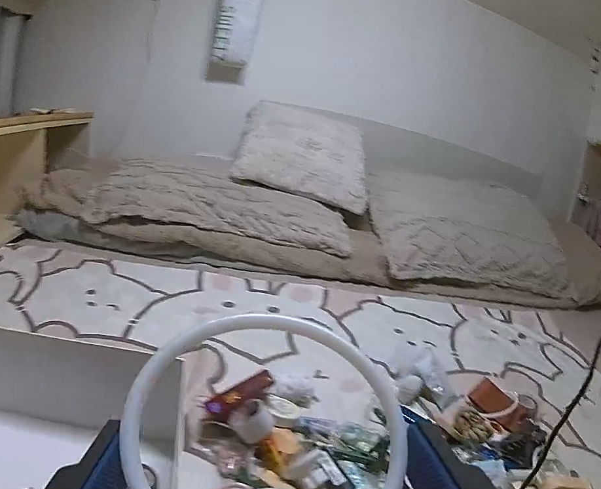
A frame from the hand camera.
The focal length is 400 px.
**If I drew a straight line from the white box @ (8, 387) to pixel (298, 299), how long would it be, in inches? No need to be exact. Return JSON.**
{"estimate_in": 23}

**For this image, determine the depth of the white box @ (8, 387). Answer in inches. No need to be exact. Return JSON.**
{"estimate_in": 13}

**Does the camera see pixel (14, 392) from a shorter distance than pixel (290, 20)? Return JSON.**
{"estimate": true}

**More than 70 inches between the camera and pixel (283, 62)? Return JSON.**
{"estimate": false}

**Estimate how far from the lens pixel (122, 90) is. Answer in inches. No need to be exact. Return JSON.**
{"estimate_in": 47}

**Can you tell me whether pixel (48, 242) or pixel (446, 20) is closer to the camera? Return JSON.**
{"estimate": "pixel (48, 242)"}

